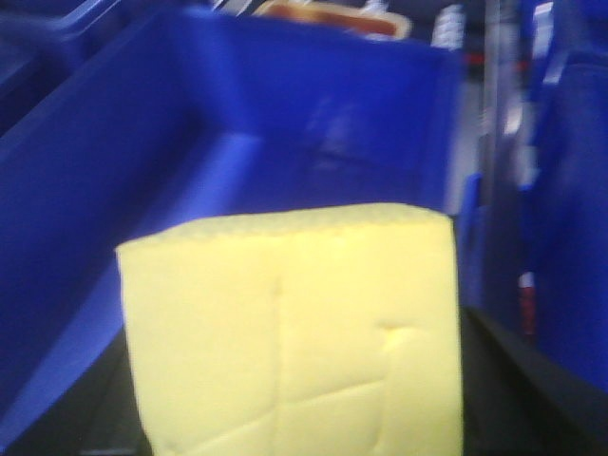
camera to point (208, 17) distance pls about 0.547 metres
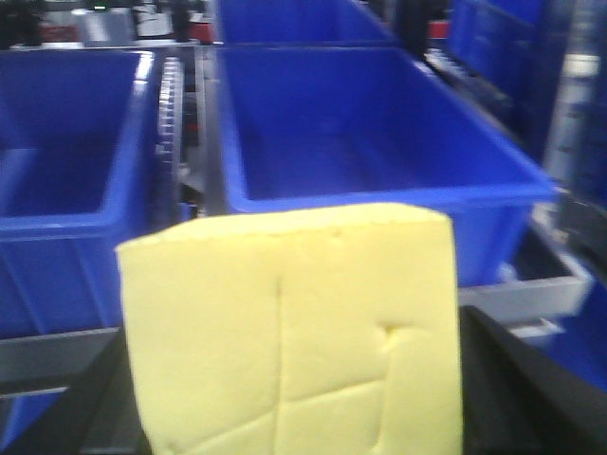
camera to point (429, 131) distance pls about 0.793 metres
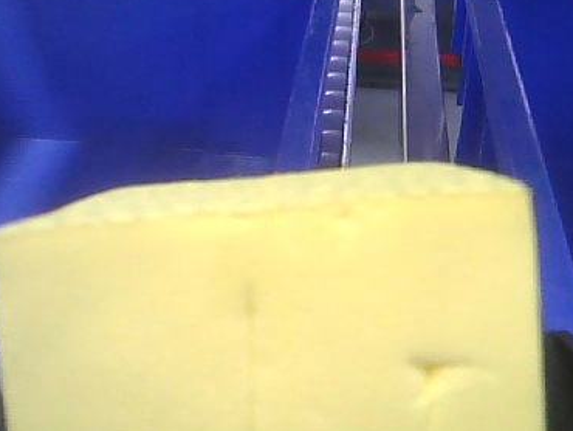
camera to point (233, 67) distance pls about 0.630 metres
